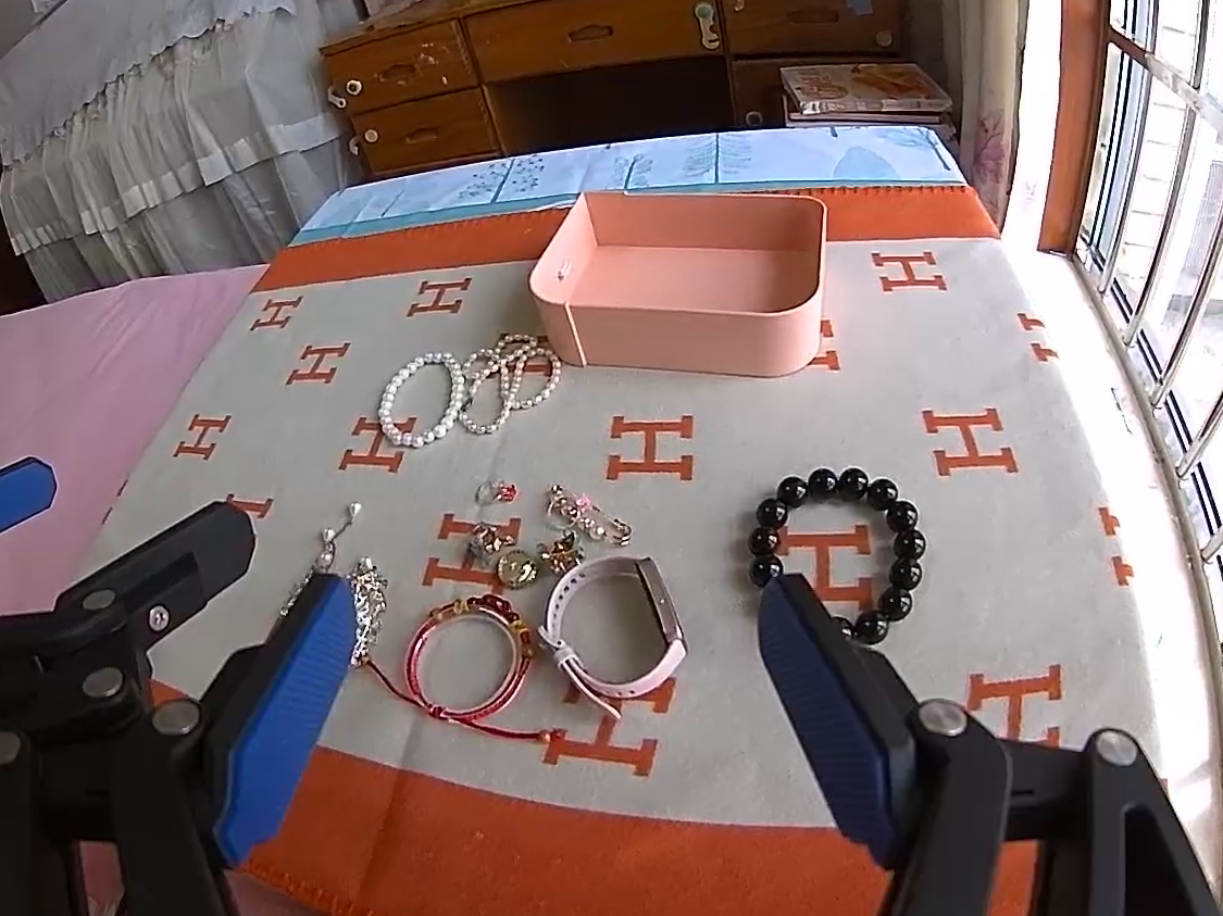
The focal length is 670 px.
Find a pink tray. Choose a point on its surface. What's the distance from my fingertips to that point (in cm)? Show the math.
Where the fingertips would meet: pixel (562, 588), depth ≈ 12.9 cm
Pink tray: pixel (641, 281), depth ≈ 45.7 cm
Forward = object depth − fingertip depth = 45.7 − 12.9 = 32.8 cm
Right of the fingertips ≈ 5.8 cm
Down from the fingertips ≈ -12.3 cm
Straight-line distance = √(forward² + right² + down²) = √(32.8² + 5.8² + (-12.3)²) = 35.5 cm
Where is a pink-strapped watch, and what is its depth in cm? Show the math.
Location: (606, 566)
Opposite edges: (561, 668), (667, 590)
Size in the image = √((667 − 561)² + (668 − 590)²) = 132 px
Physical size ≈ 5.6 cm
Distance = focal length × physical size ÷ size in the image = 670 × 5.6 ÷ 132 = 28.4 cm
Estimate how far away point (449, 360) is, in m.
0.446
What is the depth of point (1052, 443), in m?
0.282
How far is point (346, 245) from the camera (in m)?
0.621
